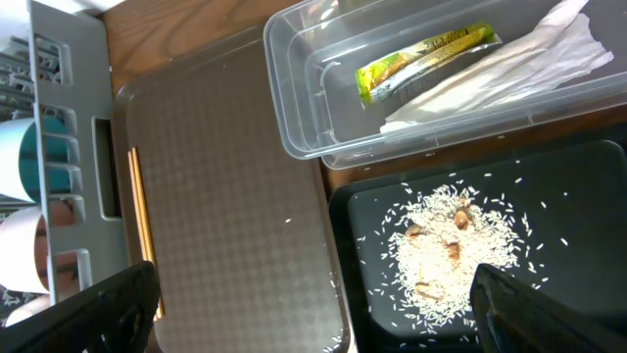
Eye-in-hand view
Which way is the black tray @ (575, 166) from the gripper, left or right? right
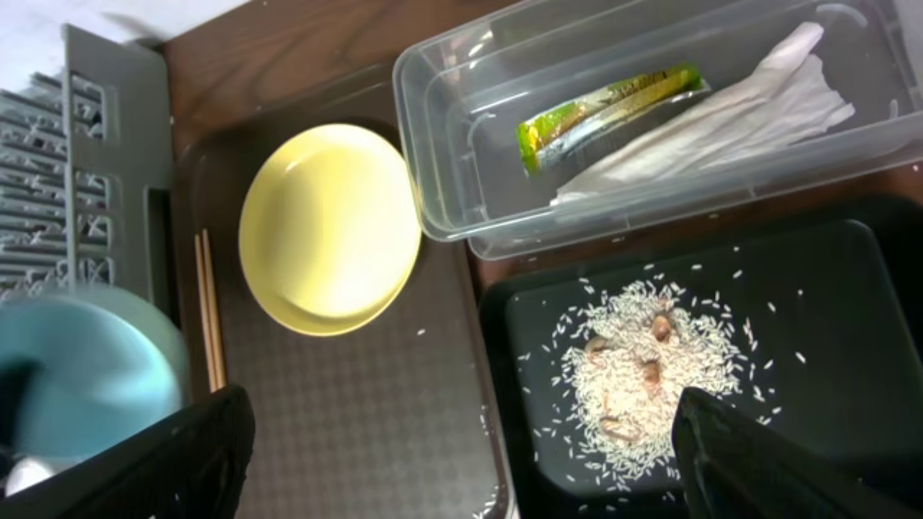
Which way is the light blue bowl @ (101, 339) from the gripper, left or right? left
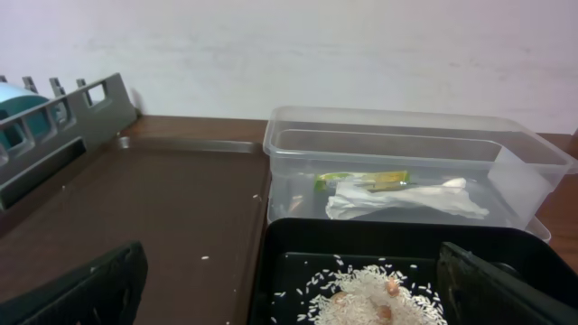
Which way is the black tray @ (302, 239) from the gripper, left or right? right
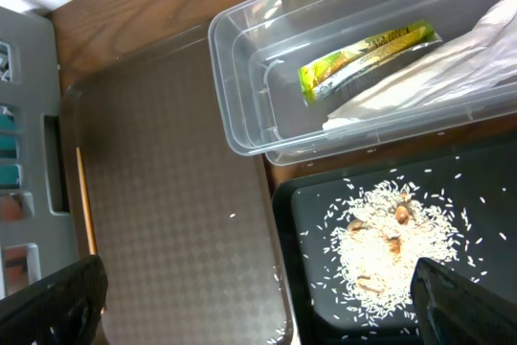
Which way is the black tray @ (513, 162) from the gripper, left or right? right
